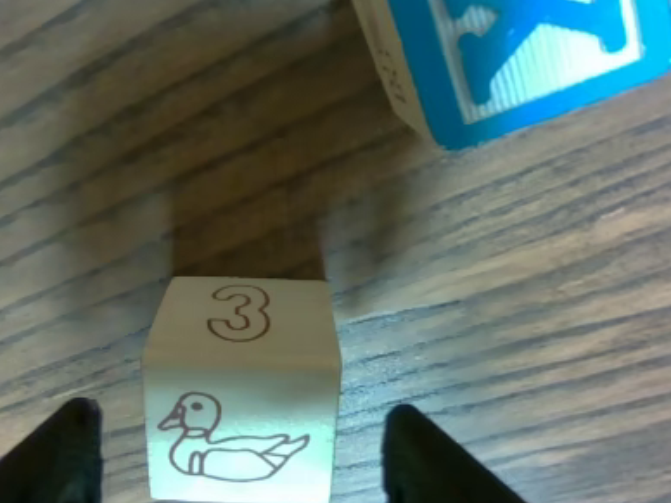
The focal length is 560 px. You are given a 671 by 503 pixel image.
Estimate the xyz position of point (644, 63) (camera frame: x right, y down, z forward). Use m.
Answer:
(0.037, -0.023, 0.072)

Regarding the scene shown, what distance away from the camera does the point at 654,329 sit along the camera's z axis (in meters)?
0.12

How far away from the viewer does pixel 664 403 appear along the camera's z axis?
0.13 meters

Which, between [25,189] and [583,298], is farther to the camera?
[583,298]

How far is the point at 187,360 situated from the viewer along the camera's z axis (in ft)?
0.28

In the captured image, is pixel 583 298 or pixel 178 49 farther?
pixel 583 298

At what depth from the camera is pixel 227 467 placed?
0.09 meters

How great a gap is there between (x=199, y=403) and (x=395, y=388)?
51mm

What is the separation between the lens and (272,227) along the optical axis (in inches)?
4.22

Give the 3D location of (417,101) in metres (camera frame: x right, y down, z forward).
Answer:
(0.010, -0.019, 0.071)

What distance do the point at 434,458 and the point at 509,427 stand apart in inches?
2.35

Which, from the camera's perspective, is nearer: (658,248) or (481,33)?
(481,33)

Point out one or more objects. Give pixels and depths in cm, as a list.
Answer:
- duck cube (241, 393): 8.6 cm

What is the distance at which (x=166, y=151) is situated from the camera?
0.325 ft

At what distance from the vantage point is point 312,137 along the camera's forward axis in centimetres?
10.1

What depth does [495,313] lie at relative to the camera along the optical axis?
12.0 cm

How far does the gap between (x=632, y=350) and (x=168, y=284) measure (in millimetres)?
97

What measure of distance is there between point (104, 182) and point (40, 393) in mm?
51
